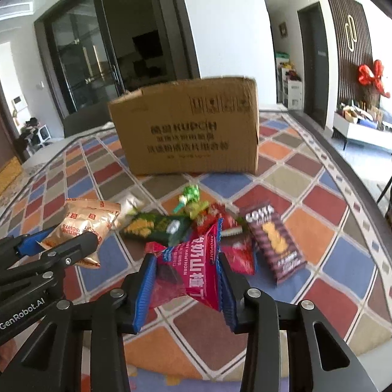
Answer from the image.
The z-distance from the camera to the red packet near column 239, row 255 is 7.0 inches.
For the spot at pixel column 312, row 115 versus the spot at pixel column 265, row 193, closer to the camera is the spot at pixel column 265, row 193.
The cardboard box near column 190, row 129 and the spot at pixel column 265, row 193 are 5.8 inches apart.
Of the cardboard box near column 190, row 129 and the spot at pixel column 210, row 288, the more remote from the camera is the cardboard box near column 190, row 129.
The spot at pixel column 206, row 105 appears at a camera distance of 9.4 inches.
